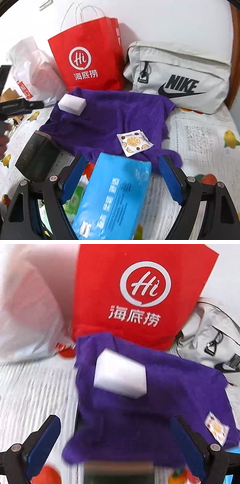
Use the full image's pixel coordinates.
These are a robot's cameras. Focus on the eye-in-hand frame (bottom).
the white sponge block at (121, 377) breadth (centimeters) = 5.9
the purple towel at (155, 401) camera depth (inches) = 9.9
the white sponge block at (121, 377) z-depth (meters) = 0.216
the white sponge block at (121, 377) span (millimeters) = 84
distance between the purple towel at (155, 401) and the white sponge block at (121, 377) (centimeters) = 8.3
